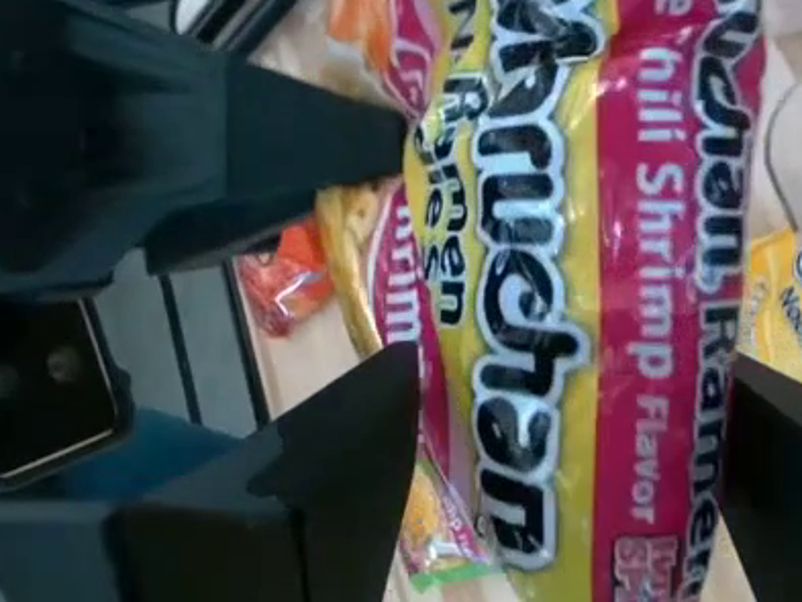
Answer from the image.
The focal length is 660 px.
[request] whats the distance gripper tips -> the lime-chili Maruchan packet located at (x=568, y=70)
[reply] About 0.052 meters
